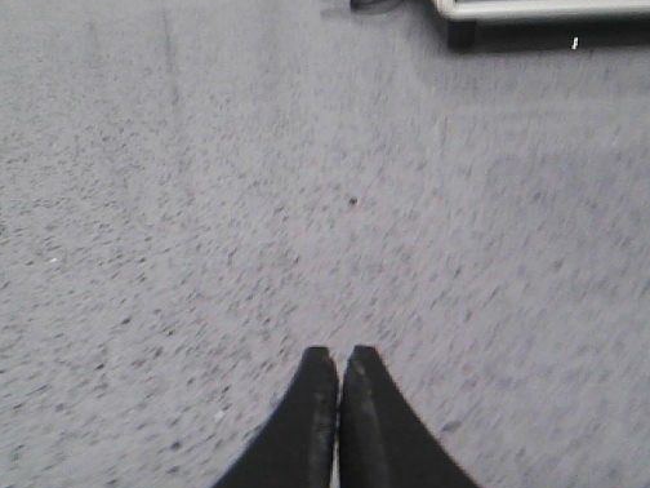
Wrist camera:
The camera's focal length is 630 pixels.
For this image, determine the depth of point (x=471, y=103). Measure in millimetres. 341 mm
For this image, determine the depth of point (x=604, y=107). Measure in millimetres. 330 mm
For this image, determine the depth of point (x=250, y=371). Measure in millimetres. 190 mm
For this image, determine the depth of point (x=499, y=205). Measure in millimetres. 258 mm
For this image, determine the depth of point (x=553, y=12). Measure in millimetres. 360 mm
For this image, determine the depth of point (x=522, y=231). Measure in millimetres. 243 mm
